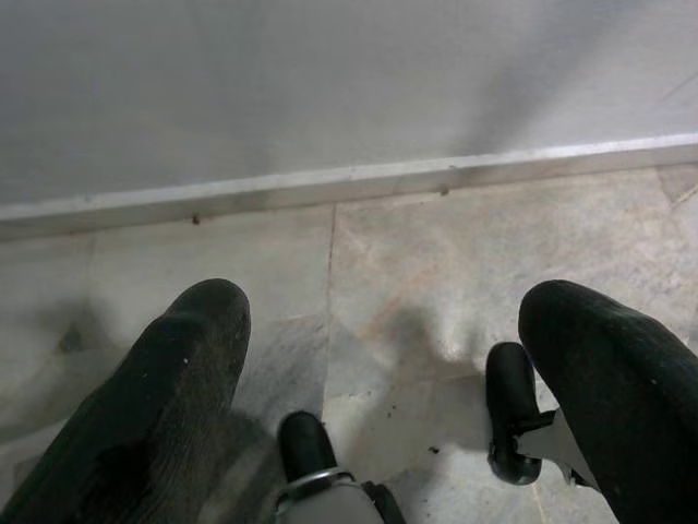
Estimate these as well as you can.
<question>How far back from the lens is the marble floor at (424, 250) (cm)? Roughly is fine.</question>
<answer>It's 69 centimeters away.</answer>
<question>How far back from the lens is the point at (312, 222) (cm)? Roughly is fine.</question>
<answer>It's 68 centimeters away.</answer>
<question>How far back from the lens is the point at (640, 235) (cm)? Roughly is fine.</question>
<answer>It's 73 centimeters away.</answer>
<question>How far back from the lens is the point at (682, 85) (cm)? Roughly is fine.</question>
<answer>It's 52 centimeters away.</answer>
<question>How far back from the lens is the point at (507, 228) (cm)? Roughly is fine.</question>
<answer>It's 71 centimeters away.</answer>
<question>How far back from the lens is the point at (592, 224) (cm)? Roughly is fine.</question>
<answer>It's 73 centimeters away.</answer>
